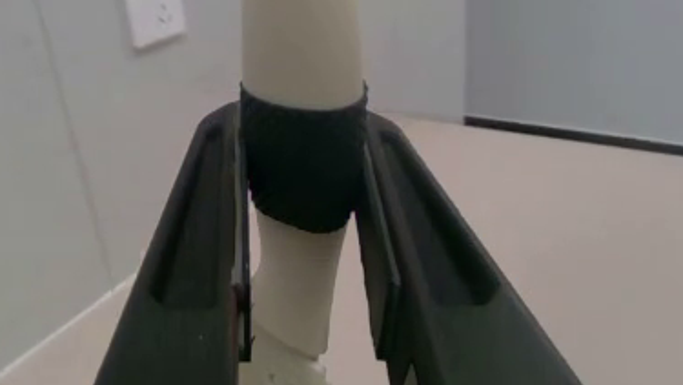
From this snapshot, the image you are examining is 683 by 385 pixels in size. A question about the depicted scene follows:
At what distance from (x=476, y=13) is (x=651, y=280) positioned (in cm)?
145.3

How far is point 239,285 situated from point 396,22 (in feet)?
3.951

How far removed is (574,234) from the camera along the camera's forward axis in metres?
0.758

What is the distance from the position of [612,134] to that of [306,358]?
208.6cm

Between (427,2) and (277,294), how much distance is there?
131.1 centimetres

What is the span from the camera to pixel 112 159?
2.076 feet

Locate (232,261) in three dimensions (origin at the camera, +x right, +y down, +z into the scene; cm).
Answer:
(-1.5, 1.0, 8.1)

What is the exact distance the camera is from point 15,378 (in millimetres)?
554

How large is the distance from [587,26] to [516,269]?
4.751 ft

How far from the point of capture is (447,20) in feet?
4.878

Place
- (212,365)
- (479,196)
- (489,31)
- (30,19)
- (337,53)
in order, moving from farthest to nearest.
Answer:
1. (489,31)
2. (479,196)
3. (30,19)
4. (337,53)
5. (212,365)

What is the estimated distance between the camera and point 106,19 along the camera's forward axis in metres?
0.583

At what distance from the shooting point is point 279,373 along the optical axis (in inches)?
5.84

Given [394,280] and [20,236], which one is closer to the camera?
[394,280]

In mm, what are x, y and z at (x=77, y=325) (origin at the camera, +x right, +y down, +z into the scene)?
(-289, 147, 620)

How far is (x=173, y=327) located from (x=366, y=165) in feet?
0.155

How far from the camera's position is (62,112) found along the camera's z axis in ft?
1.854

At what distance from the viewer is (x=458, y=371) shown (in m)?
0.069

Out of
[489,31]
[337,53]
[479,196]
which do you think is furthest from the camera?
[489,31]

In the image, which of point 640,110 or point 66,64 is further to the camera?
point 640,110

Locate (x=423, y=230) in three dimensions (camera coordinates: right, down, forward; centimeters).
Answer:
(1.2, 0.6, 9.1)

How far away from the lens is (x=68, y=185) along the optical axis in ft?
1.936

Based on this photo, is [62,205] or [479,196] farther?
[479,196]
